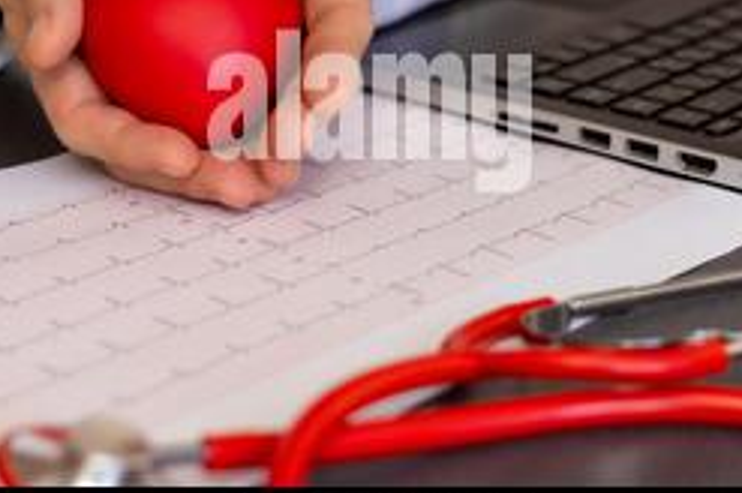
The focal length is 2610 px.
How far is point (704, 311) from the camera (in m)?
1.019
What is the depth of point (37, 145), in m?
1.199
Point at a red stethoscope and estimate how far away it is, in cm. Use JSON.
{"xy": [563, 359], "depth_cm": 91.4}
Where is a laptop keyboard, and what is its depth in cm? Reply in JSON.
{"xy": [722, 52], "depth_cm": 128.5}
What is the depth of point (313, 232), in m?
1.089
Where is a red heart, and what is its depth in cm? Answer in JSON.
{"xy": [187, 28], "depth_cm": 111.5}
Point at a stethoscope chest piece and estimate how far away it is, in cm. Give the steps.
Pixel: (76, 455)
Edge pixels: (1, 458), (151, 455)
Apparent size = √((151 - 1)² + (458 - 455)²) = 150 px
Real size ≈ 5.0 cm
Distance from the camera = focal length × real size / apparent size = 2610 × 5.0 / 150 = 87.0 cm
